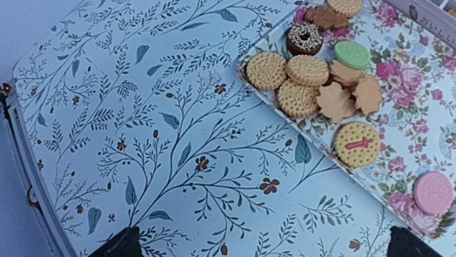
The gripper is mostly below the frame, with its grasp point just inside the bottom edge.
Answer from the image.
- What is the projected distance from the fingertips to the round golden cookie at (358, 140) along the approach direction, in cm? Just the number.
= 18.4
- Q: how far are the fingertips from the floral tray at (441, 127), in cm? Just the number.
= 28.3
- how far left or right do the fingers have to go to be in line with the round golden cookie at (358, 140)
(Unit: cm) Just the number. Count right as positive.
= 9.6
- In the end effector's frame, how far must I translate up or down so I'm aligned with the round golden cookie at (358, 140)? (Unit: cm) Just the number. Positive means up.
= -7.9
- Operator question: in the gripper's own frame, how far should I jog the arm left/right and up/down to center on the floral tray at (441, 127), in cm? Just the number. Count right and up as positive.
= [19.9, -6.9]
